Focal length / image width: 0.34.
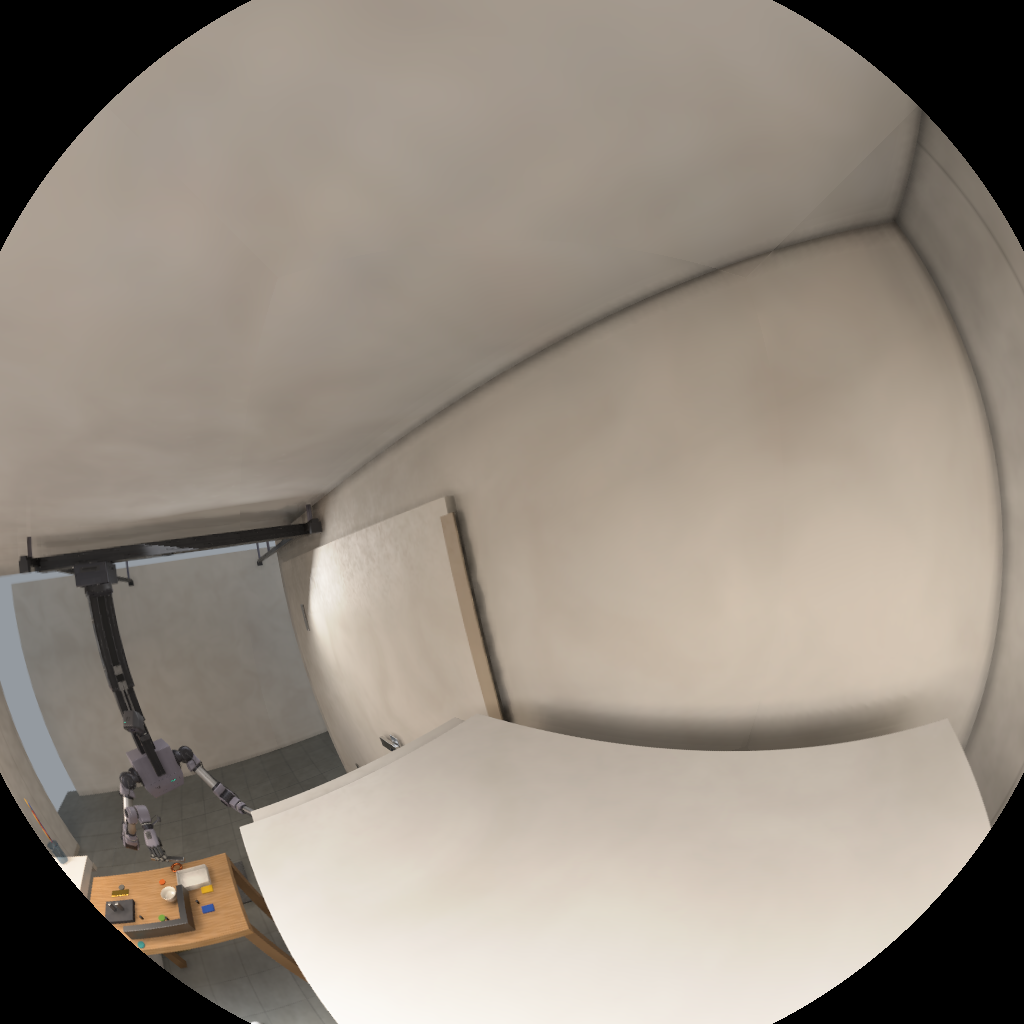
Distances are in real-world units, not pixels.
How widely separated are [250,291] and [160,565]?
440.2cm

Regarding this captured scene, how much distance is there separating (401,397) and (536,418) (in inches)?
14.08

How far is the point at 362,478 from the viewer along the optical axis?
136.2 cm

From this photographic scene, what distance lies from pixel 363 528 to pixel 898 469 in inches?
66.25

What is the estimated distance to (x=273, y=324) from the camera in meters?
0.408

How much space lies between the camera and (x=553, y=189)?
0.298 metres

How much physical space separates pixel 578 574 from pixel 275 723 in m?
4.684

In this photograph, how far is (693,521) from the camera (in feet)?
1.899

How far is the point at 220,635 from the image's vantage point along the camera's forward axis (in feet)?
9.576

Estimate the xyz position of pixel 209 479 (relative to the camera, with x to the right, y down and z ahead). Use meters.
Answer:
(-1.095, -0.118, 0.914)

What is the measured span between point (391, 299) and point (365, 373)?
0.801 feet

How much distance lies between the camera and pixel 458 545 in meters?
0.943

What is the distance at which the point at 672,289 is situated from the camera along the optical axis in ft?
1.763

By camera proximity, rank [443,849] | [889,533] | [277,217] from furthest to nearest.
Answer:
[889,533], [443,849], [277,217]

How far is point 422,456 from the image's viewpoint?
1.072 meters

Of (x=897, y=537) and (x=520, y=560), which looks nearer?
(x=897, y=537)

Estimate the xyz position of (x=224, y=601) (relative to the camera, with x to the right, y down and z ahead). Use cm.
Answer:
(-346.4, 107.8, 306.6)

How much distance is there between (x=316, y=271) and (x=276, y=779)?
4445 millimetres

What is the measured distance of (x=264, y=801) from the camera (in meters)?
1.919

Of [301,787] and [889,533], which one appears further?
[301,787]

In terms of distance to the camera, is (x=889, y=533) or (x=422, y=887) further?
(x=889, y=533)

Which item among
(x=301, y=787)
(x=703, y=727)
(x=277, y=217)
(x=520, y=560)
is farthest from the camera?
(x=301, y=787)

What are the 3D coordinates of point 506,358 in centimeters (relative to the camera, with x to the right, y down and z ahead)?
(-1.3, -36.2, 76.2)
